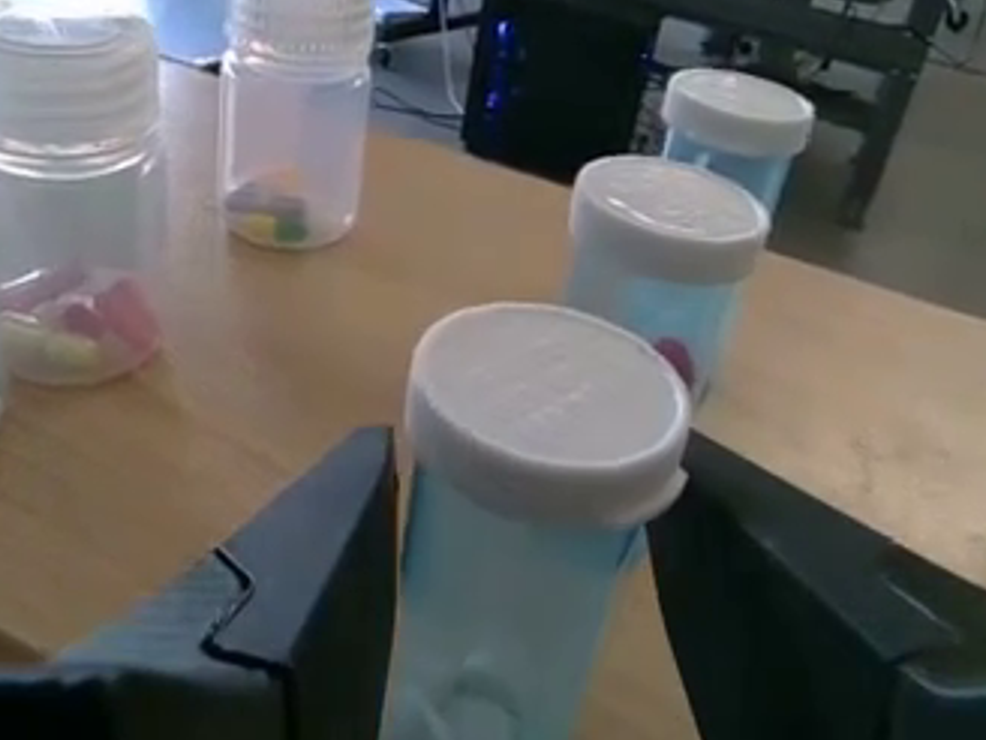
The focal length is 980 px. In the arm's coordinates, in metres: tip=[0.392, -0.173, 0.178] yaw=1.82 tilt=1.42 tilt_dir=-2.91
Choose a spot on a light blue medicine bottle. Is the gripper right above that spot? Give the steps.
Light blue medicine bottle: at (521, 542)
Going straight down, the gripper lands at: (536, 462)
Offset right in the image ≈ -0.005 m
Offset up in the image ≈ -0.024 m
Image right, in the arm's axes = (cos(yaw), sin(yaw)) = (cos(1.82), sin(1.82)) = (-0.247, 0.969)
Image up, in the arm's axes = (-sin(yaw), cos(yaw)) = (-0.969, -0.247)
Move = offset right × image right + offset up × image up = -0.005 × (-0.247, 0.969) + (-0.024) × (-0.969, -0.247) = (0.024, 0.001) m
New position = tip + move = (0.392, -0.173) + (0.024, 0.001) = (0.416, -0.172) m
Length of the move = √(0.024² + 0.001²) = 0.024 m
Lined up (within 0.02 m)? 0.024 ≥ 0.02, so no
